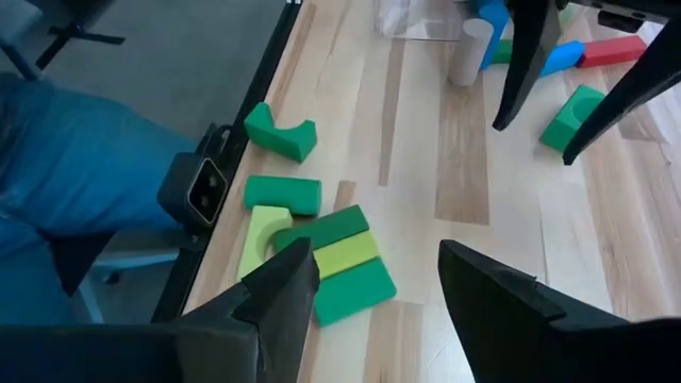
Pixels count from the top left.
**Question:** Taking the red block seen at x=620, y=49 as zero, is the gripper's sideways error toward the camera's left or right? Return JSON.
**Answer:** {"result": "left"}

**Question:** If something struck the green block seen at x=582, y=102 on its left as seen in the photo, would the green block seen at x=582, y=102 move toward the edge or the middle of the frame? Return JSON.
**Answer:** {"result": "the edge"}

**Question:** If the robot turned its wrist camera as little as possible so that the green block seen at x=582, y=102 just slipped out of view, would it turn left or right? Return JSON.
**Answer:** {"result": "left"}

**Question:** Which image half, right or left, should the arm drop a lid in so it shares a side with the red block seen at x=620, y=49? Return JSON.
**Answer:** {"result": "right"}

